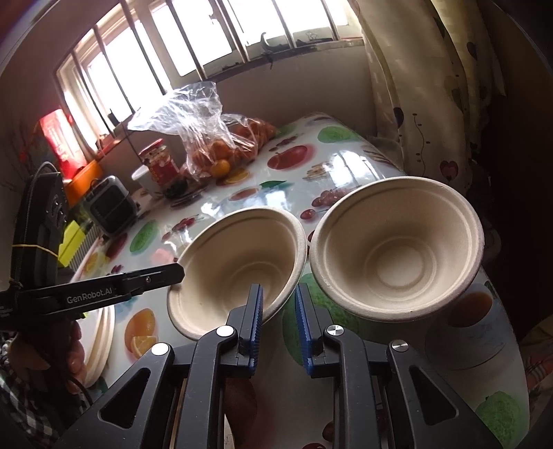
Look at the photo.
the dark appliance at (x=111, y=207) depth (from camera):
15.7 in
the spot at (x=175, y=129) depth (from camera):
16.1 in
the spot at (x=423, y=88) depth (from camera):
10.0 in
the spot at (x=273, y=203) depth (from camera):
11.6 in
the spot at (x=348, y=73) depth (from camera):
18.4 in
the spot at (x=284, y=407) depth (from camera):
4.7 in
